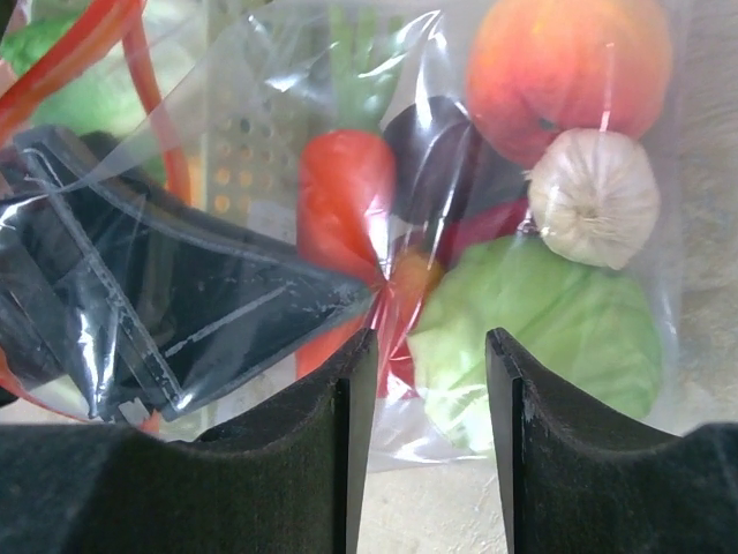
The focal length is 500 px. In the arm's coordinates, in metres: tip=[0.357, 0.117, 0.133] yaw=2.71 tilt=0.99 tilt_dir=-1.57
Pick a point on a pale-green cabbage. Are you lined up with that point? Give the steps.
Pale-green cabbage: at (571, 306)
Going straight down, the gripper lands at: (559, 307)
Error right in the picture: about 0.028 m
Error up in the picture: about 0.007 m
Picture right, in the arm's axes = (cos(yaw), sin(yaw)) = (cos(2.71), sin(2.71)) = (-0.908, 0.418)
Picture up, in the arm's axes = (-sin(yaw), cos(yaw)) = (-0.418, -0.908)
Move = error right * picture right + error up * picture up = 0.028 * (-0.908, 0.418) + 0.007 * (-0.418, -0.908) = (-0.028, 0.005) m
Target = tip + move = (0.357, 0.117) + (-0.028, 0.005) = (0.329, 0.122) m
Length of the move = sqrt((-0.028)^2 + 0.005^2) = 0.028 m
Lined up (within 0.02 m)? 0.028 >= 0.02, so no
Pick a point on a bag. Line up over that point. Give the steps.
Bag: at (421, 179)
Going straight down, the gripper lands at: (559, 307)
Error right in the picture: about -0.038 m
Error up in the picture: about 0.058 m
Picture right, in the arm's axes = (cos(yaw), sin(yaw)) = (cos(2.71), sin(2.71)) = (-0.908, 0.418)
Picture up, in the arm's axes = (-sin(yaw), cos(yaw)) = (-0.418, -0.908)
Move = error right * picture right + error up * picture up = -0.038 * (-0.908, 0.418) + 0.058 * (-0.418, -0.908) = (0.010, -0.069) m
Target = tip + move = (0.357, 0.117) + (0.010, -0.069) = (0.367, 0.048) m
Length of the move = sqrt(0.010^2 + (-0.069)^2) = 0.070 m
Lined up before the move (within 0.02 m)? 0.070 >= 0.02, so no
